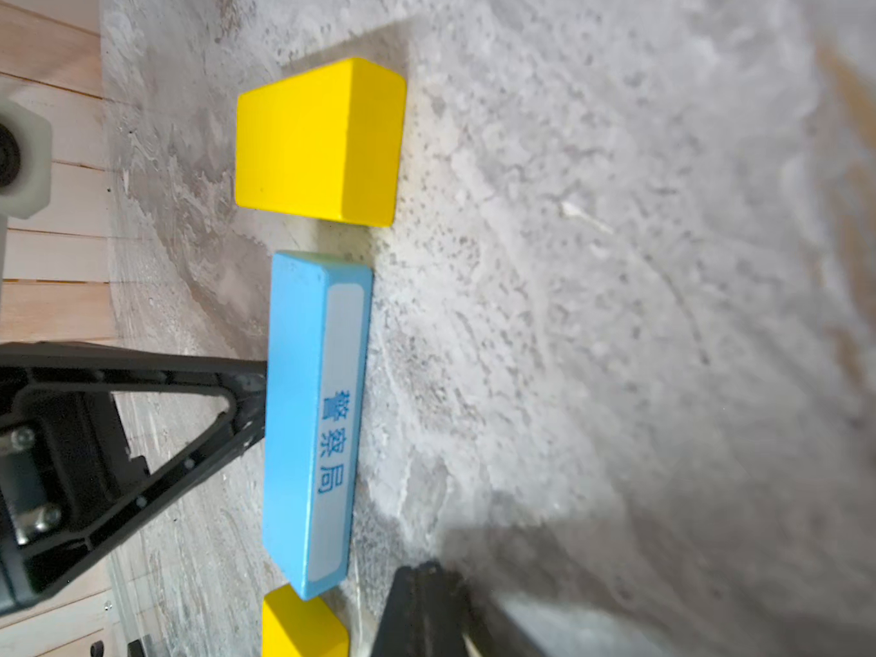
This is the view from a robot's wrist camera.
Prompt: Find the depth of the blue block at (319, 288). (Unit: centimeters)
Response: Its depth is about 9.8 centimeters.

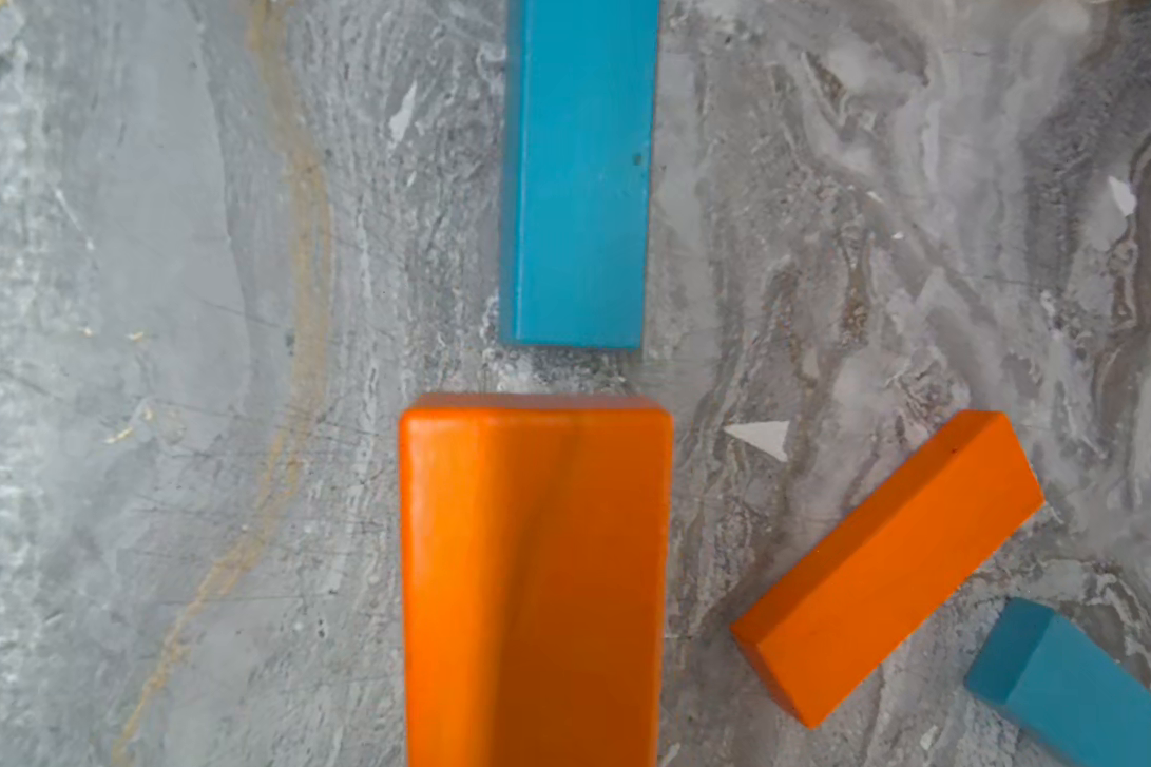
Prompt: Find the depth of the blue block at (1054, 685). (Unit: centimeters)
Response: Its depth is about 20.3 centimeters.

